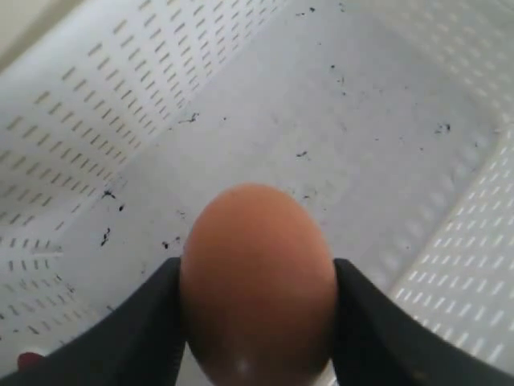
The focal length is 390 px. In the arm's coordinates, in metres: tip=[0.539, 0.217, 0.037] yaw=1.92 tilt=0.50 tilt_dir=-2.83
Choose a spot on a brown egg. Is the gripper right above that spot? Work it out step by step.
Brown egg: pixel (257, 281)
Spot straight below the gripper: (260, 288)
Error right in the picture ≈ -0.002 m
Error up in the picture ≈ 0.005 m
Picture right, in the arm's axes = (cos(yaw), sin(yaw)) = (cos(1.92), sin(1.92)) = (-0.342, 0.940)
Picture up, in the arm's axes = (-sin(yaw), cos(yaw)) = (-0.940, -0.342)
Move = error right × picture right + error up × picture up = -0.002 × (-0.342, 0.940) + 0.005 × (-0.940, -0.342) = (-0.004, -0.004) m
Target = tip + move = (0.539, 0.217) + (-0.004, -0.004) = (0.535, 0.213) m
Distance to move = √((-0.004)² + (-0.004)²) = 0.006 m
Lined up (within 0.02 m)? 0.006 < 0.02, so yes
